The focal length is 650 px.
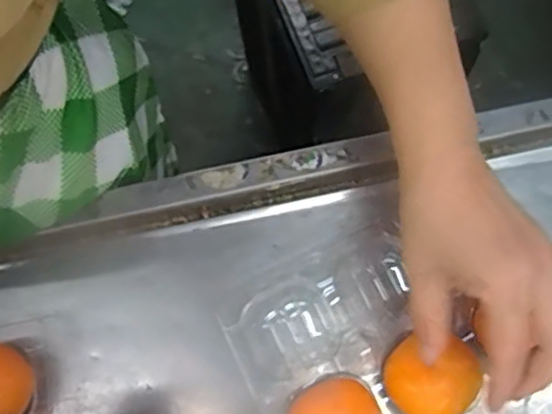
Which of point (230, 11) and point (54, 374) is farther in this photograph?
point (230, 11)

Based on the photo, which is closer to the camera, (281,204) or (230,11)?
(281,204)

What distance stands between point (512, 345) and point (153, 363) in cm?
22.8

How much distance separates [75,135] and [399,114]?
189 mm

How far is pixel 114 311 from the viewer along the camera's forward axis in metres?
0.437

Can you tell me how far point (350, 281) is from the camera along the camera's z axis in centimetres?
42.8

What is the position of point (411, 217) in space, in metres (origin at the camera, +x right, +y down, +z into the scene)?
(0.071, 0.005, 0.333)

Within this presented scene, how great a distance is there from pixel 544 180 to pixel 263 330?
21.9 centimetres

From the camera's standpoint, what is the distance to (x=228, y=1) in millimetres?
1409

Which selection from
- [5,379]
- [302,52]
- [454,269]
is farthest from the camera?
[302,52]

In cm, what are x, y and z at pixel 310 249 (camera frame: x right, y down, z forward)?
(2.4, 2.9, 43.8)

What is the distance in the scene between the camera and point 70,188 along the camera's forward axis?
0.406 metres

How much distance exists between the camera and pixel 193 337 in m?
0.430

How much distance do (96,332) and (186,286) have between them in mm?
65

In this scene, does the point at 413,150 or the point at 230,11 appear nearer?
the point at 413,150

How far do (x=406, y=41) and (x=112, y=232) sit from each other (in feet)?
0.804

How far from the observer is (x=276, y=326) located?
1.381ft

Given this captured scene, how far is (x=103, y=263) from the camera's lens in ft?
1.474

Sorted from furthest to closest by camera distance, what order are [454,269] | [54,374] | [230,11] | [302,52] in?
[230,11] > [302,52] > [54,374] > [454,269]

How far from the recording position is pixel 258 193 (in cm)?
45.3

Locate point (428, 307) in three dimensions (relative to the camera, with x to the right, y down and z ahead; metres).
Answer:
(0.080, 0.053, 0.335)

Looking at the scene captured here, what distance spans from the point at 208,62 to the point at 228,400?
1055mm

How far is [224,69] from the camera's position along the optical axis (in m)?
1.366
